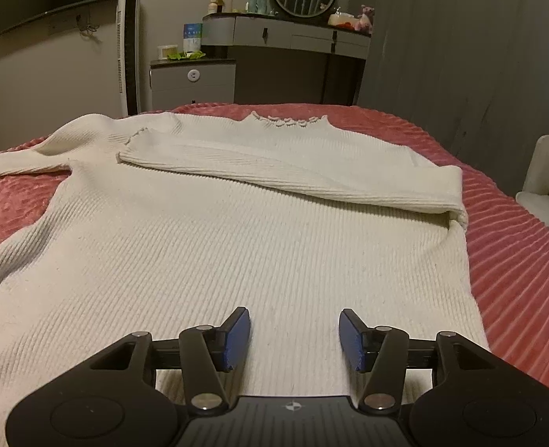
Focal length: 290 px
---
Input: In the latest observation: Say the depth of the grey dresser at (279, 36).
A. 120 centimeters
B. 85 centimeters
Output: A
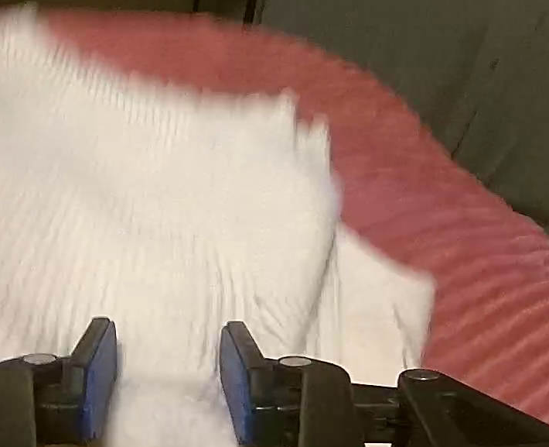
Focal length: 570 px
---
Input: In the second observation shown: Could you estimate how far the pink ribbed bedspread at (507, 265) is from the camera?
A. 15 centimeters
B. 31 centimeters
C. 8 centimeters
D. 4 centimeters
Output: B
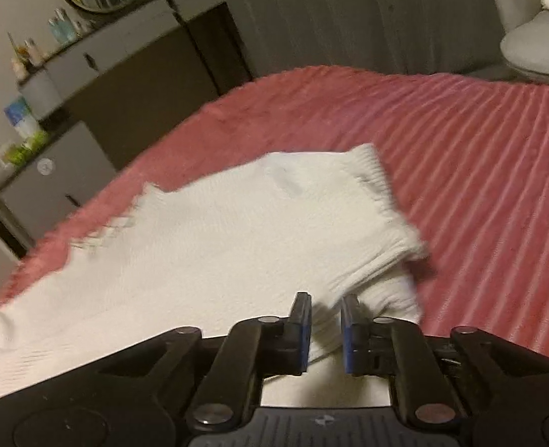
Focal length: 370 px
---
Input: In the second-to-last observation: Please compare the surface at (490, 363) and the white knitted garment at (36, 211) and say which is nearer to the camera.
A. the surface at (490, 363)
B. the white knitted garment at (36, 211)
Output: B
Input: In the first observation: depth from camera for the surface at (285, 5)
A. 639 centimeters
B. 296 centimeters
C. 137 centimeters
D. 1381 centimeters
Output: C
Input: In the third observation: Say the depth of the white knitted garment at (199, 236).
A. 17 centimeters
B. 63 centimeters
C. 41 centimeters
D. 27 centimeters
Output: D
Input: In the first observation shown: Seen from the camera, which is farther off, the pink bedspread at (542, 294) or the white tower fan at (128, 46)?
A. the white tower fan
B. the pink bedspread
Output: A
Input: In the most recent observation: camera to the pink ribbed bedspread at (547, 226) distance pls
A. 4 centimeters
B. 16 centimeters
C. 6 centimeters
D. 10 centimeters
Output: B
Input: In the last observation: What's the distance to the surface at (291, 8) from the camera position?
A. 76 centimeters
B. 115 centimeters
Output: B
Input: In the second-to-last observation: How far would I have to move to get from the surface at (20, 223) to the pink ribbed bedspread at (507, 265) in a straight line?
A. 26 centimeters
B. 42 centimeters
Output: A
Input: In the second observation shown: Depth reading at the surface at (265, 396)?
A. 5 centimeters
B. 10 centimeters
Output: B
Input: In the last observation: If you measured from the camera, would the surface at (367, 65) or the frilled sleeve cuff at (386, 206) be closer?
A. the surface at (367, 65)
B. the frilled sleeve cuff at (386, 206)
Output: B
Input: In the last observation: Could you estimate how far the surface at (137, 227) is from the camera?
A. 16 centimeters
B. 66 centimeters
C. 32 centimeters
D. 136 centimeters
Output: C
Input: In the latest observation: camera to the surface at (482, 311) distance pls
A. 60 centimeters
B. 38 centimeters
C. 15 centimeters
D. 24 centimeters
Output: C
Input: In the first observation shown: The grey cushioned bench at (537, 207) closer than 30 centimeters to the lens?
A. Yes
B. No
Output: B
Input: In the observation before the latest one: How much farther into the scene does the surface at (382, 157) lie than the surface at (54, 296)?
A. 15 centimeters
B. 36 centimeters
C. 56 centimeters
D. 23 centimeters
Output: D
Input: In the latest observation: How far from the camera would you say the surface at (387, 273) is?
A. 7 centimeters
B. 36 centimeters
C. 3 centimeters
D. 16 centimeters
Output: D
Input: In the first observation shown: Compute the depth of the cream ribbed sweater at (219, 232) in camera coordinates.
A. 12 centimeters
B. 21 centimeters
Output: B
